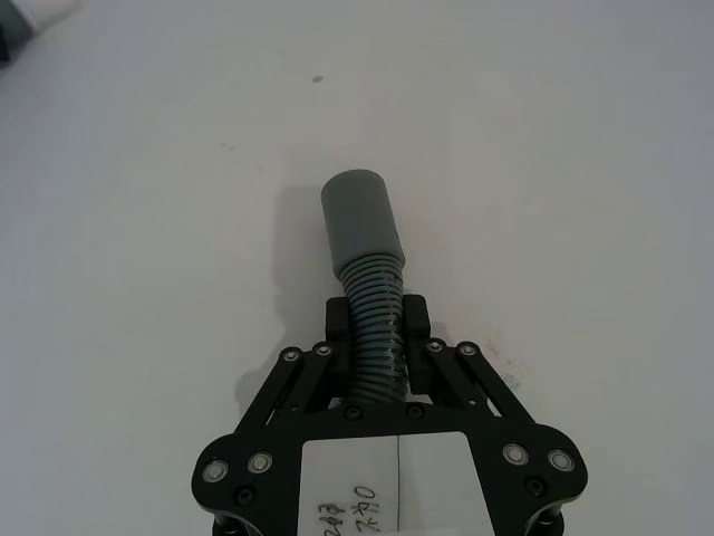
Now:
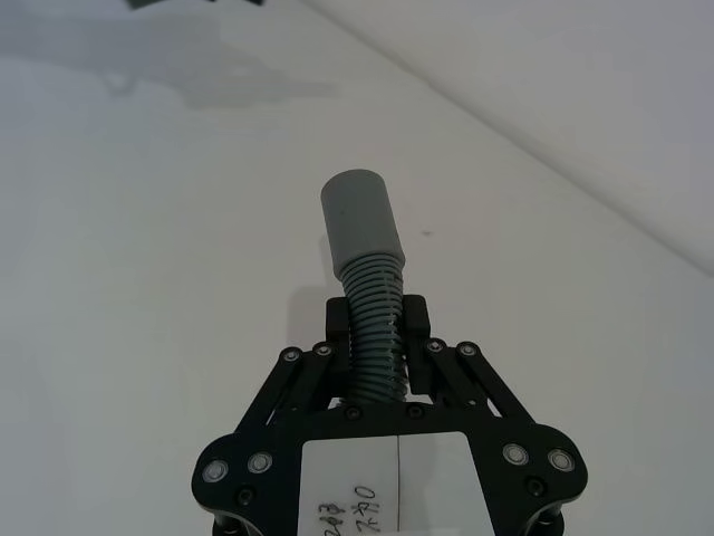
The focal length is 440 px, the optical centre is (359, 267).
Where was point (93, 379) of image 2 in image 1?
out of view
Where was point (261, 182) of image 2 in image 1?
[96, 79]
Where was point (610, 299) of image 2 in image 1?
[583, 90]
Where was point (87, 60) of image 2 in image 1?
out of view
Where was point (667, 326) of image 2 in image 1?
[658, 101]
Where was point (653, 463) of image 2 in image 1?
[675, 270]
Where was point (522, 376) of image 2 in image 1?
[498, 218]
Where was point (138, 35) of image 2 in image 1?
out of view
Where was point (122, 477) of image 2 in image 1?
[26, 511]
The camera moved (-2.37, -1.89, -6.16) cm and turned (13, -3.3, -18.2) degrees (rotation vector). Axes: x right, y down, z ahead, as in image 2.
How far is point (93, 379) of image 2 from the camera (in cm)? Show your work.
In image 1: out of view, so can't triangulate
Estimated depth ≈ 22.7 cm
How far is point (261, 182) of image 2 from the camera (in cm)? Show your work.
In image 1: (96, 79)
Lens distortion: small
Without the rotation = (96, 79) rotated by (-13, 3.3, 18.2) degrees = (197, 131)
Parallax in x = 197 − 261 = -64 px
Pixels from centre = 197 − 359 = -162 px
Depth = (focal length × move right − pixels from centre × move ahead) / parallax = (440 × (-2.37) − (-162) × (-6.16)) / (-64) = (-1042.8 − 997.92) / (-64) = -2040.72 / (-64) = 31.9 cm
